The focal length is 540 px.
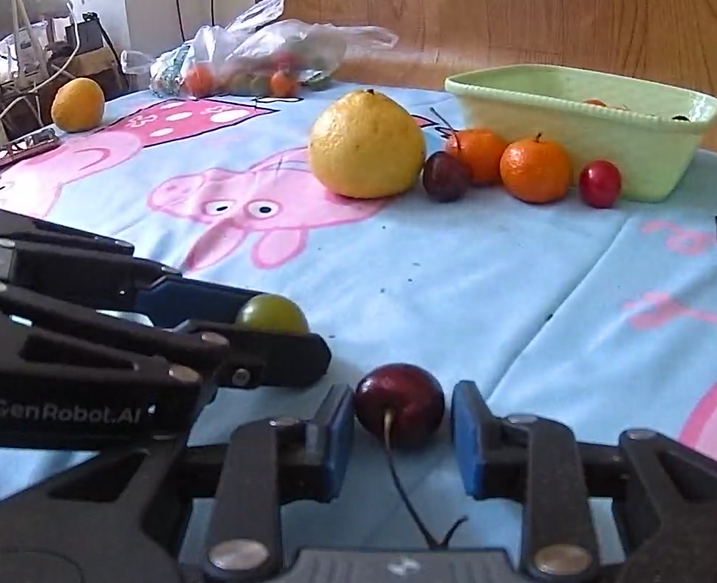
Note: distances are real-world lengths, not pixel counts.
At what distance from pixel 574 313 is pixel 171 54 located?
504 mm

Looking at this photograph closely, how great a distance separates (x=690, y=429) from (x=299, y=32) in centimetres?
45.4

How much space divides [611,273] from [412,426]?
10.7cm

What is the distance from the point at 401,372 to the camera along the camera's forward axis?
120 mm

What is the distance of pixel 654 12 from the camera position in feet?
1.063

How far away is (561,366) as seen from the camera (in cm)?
14.3

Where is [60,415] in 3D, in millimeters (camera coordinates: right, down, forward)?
(-58, 24, 92)

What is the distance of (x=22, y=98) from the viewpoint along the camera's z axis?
54.6 cm

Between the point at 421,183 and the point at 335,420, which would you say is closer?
the point at 335,420

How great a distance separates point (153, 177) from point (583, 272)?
0.240 m

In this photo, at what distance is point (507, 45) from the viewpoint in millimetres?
425

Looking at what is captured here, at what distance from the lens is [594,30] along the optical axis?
1.200ft

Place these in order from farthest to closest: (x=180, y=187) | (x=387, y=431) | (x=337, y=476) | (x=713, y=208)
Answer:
1. (x=180, y=187)
2. (x=713, y=208)
3. (x=387, y=431)
4. (x=337, y=476)

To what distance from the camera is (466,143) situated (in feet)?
0.805

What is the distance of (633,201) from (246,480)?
225 mm

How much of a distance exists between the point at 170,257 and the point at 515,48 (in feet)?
1.159

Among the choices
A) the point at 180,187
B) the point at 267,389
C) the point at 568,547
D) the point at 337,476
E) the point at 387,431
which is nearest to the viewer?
the point at 568,547

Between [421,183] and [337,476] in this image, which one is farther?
[421,183]

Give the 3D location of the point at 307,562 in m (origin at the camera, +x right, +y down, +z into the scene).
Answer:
(-0.006, 0.031, 0.057)

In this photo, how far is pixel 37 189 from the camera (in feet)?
1.008

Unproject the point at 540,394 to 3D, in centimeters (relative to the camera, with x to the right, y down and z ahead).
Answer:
(4.7, 2.7, 13.5)

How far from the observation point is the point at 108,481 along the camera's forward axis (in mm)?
75

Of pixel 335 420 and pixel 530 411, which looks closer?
pixel 335 420
